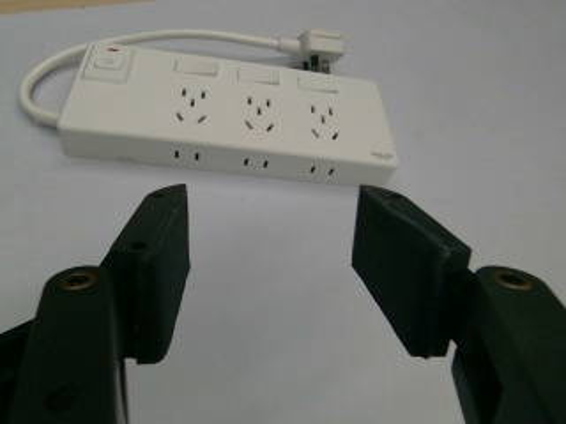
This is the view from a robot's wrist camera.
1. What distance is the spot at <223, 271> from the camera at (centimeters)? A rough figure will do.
21 centimeters.
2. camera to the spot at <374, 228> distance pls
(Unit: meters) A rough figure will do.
0.10 meters.
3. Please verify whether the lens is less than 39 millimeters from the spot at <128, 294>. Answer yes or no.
No.
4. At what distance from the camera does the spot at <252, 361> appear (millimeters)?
189 millimeters.
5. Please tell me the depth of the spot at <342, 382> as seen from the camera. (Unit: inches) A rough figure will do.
8 inches.
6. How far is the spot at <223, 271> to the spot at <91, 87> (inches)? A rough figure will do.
6 inches.
